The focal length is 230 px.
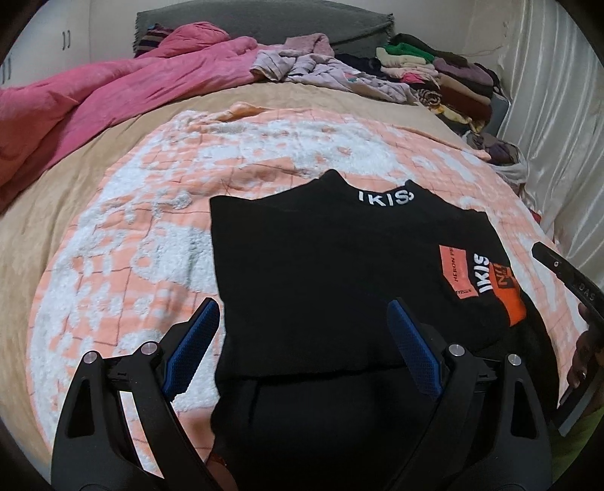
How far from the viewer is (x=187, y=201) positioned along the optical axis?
0.794ft

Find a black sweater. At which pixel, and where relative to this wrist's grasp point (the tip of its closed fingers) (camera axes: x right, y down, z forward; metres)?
[328,264], offset (0.024, -0.014, 0.073)

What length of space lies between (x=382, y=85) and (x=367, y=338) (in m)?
1.010

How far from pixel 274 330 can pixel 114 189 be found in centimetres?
29.5

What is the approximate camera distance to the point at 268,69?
2.269ft

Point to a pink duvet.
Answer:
[113, 87]

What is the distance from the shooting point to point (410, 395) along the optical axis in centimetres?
13.5

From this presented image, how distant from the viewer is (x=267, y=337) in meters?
0.150

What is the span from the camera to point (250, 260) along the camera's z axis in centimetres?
19.1

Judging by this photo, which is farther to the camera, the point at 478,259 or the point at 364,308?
the point at 478,259

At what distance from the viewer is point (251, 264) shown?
0.189 metres

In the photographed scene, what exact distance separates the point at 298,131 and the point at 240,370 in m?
0.399

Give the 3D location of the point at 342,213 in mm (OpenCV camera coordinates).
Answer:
(44, -30, 251)

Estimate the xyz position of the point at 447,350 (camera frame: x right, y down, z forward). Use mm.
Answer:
(53, 40, 65)

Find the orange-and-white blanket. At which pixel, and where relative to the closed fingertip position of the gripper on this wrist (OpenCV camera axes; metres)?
(151,241), offset (-0.153, -0.033, 0.071)

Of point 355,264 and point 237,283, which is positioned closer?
point 237,283

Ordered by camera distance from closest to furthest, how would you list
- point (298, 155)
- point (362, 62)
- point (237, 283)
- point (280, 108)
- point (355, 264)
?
point (237, 283)
point (355, 264)
point (298, 155)
point (280, 108)
point (362, 62)

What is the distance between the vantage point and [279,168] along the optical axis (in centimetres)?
29.2

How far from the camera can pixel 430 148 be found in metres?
0.498

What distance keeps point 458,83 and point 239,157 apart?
1.768m
